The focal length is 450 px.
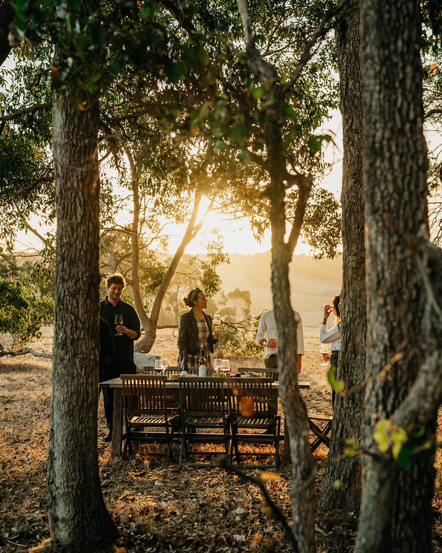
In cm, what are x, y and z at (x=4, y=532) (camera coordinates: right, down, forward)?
(-157, 186, 327)

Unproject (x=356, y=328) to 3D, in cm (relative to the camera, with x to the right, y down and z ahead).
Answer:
(114, 44, 379)

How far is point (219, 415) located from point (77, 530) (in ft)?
7.34

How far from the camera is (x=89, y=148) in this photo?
303cm

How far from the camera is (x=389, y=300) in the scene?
176cm

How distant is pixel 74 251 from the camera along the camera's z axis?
2.96 m

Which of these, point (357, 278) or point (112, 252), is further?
point (112, 252)

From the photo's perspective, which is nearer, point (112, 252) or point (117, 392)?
point (117, 392)

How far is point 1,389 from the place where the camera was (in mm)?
10133

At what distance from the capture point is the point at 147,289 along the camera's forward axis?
1298 cm

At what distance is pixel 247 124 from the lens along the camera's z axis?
1.98 metres

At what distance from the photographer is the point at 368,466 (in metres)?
1.83

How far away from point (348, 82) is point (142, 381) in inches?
143

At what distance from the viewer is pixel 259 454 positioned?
4.93 m

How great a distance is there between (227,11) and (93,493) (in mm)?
6297

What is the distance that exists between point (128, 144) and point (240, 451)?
4.46 metres

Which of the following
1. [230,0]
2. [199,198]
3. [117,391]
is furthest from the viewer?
[199,198]

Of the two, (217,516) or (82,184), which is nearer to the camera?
(82,184)

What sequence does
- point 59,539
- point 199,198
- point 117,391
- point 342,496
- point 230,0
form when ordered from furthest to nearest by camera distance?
point 199,198 > point 230,0 > point 117,391 > point 342,496 > point 59,539

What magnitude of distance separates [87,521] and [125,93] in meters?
2.84

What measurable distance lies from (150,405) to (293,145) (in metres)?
3.20

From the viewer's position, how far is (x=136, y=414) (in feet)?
16.6

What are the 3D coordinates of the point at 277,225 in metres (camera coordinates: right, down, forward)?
(0.25, -0.23, 1.98)
